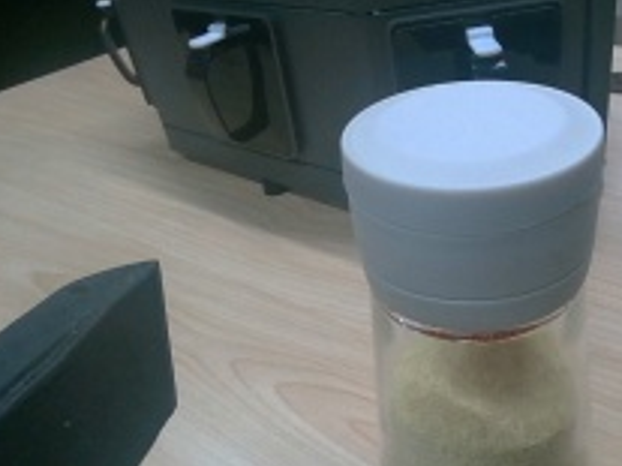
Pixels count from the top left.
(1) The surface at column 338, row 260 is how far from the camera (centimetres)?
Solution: 40.6 centimetres
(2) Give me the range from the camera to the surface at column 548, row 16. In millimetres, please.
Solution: 330 millimetres
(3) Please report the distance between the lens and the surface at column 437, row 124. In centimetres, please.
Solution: 16.7 centimetres
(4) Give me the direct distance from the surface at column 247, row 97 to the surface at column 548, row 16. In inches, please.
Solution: 7.9 inches
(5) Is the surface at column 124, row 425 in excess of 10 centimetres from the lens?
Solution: No
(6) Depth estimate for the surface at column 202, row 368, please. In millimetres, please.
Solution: 345 millimetres
